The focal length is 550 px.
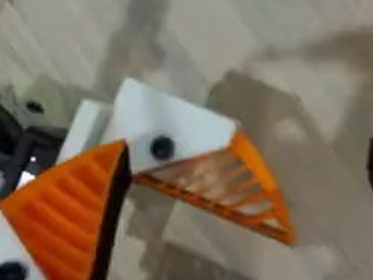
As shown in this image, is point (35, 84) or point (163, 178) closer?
point (163, 178)

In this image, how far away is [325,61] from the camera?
0.369m

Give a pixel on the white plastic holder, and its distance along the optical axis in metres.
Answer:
(159, 132), 0.233 metres

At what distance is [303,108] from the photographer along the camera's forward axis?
380 mm

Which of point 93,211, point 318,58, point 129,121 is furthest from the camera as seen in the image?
point 318,58

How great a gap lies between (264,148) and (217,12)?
0.103 m

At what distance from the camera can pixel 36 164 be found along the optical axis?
23.4 centimetres

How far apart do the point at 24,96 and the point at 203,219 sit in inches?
6.72

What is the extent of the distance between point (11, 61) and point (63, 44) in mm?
48

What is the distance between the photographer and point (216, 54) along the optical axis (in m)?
0.392

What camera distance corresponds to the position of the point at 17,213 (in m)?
0.149

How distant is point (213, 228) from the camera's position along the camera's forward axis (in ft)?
1.368

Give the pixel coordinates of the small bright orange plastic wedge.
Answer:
[222,186]

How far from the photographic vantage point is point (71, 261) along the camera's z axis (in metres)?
0.132

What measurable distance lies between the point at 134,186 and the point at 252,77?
126mm

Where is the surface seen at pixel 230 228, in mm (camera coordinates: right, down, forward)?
(33, 66, 412)

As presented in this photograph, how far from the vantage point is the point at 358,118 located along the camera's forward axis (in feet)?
1.210

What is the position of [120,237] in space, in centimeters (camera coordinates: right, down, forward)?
(-5.1, 7.7, 44.2)

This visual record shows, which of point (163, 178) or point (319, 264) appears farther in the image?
point (319, 264)
